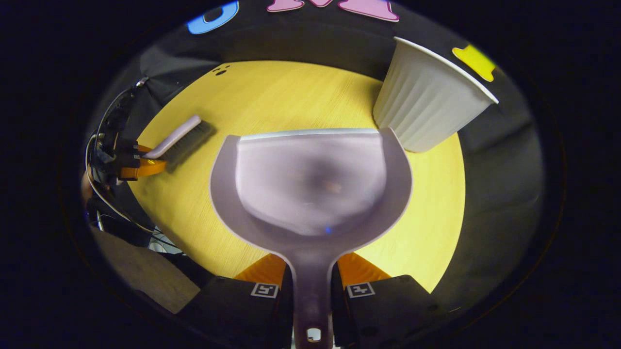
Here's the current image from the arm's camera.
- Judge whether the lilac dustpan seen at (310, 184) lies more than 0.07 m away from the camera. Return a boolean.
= True
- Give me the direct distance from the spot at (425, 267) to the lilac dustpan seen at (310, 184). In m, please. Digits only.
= 0.244
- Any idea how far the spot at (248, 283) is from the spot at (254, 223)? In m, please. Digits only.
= 0.090
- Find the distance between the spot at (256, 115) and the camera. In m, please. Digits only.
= 0.245
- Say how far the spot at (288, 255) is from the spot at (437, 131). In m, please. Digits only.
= 0.250
